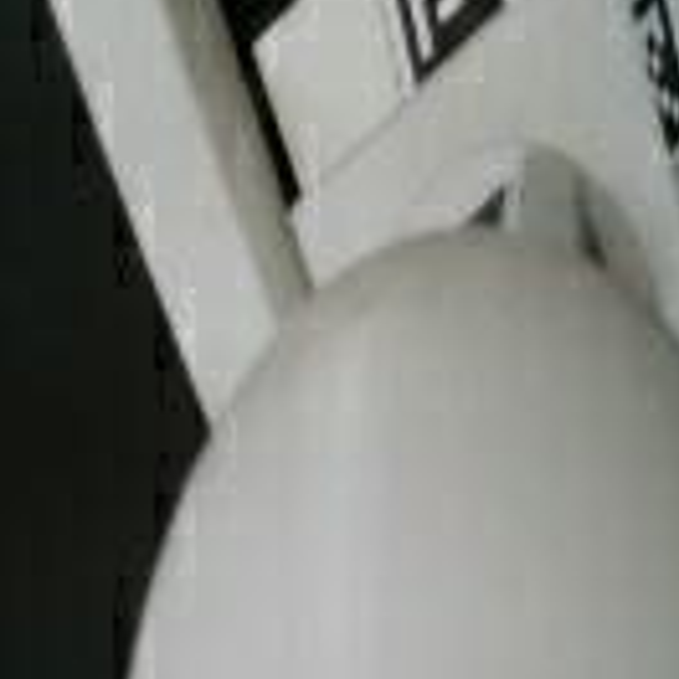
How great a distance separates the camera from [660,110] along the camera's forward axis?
0.167 m

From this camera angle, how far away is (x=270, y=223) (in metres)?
0.175

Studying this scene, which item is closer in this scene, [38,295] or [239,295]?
[239,295]

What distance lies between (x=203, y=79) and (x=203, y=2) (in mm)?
10

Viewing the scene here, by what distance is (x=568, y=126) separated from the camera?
12.5cm

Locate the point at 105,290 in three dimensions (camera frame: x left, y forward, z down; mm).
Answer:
(58, 210, -7)

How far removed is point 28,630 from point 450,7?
0.503 feet

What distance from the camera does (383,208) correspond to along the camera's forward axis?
132 mm

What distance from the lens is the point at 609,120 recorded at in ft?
0.405

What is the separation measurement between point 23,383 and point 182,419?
1.64 inches

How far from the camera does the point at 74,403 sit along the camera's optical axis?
21.8 cm

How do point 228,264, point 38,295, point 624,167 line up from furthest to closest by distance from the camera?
point 38,295, point 228,264, point 624,167

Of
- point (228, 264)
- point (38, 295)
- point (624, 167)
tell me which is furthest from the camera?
point (38, 295)

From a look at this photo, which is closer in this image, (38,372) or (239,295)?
(239,295)

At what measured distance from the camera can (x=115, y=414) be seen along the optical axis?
0.712 feet

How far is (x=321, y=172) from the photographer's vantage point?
0.610ft

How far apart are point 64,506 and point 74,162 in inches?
2.14

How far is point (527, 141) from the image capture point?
125mm

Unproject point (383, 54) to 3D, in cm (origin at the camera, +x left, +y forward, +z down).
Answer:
(-1.0, 17.6, -3.5)

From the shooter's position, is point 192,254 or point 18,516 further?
point 18,516

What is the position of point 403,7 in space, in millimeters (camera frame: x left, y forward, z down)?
(-14, 173, -40)

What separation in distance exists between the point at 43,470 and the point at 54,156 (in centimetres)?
4.9
